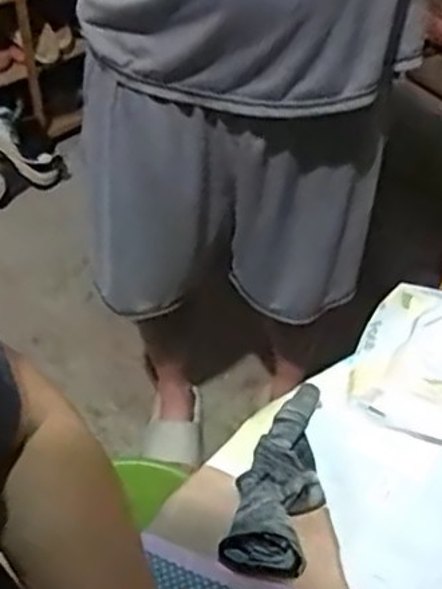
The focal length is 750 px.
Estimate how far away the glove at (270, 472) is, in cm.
54.8
